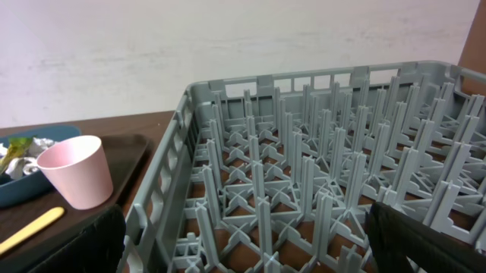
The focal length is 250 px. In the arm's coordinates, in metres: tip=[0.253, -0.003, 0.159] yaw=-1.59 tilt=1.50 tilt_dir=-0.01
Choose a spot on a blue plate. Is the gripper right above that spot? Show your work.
Blue plate: at (19, 189)
Going straight down, the gripper lands: below the image
Error right in the image ≈ -0.328 m
Error up in the image ≈ 0.196 m
Image right, in the arm's axes = (cos(yaw), sin(yaw)) = (cos(-1.59), sin(-1.59)) = (-0.019, -1.000)
Image up, in the arm's axes = (-sin(yaw), cos(yaw)) = (1.000, -0.019)
Move = error right · image right + error up · image up = -0.328 · (-0.019, -1.000) + 0.196 · (1.000, -0.019) = (0.202, 0.324) m
Goal = tip + move = (0.253, -0.003) + (0.202, 0.324) = (0.455, 0.321) m
Length of the move = √(0.202² + 0.324²) = 0.382 m
Lined up (within 0.02 m)? 0.382 ≥ 0.02, so no
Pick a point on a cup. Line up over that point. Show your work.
Cup: at (73, 152)
Going straight down, the gripper lands: below the image
Error right in the image ≈ -0.250 m
Error up in the image ≈ 0.224 m
Image right, in the arm's axes = (cos(yaw), sin(yaw)) = (cos(-1.59), sin(-1.59)) = (-0.019, -1.000)
Image up, in the arm's axes = (-sin(yaw), cos(yaw)) = (1.000, -0.019)
Move = error right · image right + error up · image up = -0.250 · (-0.019, -1.000) + 0.224 · (1.000, -0.019) = (0.229, 0.246) m
Goal = tip + move = (0.253, -0.003) + (0.229, 0.246) = (0.482, 0.243) m
Length of the move = √(0.229² + 0.246²) = 0.336 m
Lined up before moving (within 0.02 m)? 0.336 ≥ 0.02, so no
